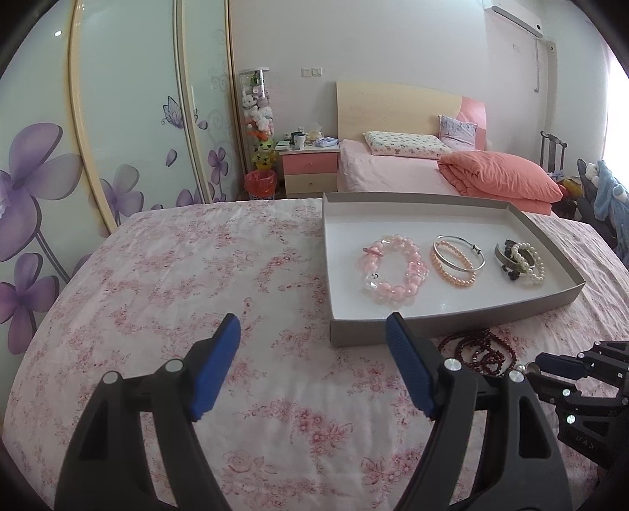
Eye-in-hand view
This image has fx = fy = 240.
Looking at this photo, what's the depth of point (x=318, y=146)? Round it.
about 174 cm
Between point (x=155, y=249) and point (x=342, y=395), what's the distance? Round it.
about 30 cm
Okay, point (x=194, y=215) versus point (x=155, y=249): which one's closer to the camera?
point (x=155, y=249)
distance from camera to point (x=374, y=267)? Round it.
about 23 cm
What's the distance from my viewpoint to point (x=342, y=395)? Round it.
about 14 cm
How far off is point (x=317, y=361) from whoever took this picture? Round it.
about 17 cm
